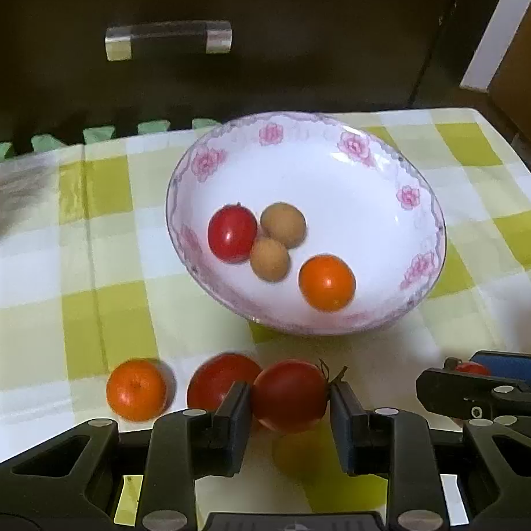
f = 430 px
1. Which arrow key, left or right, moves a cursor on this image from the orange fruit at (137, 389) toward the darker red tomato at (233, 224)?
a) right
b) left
a)
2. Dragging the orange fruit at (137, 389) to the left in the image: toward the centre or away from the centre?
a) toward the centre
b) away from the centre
b)
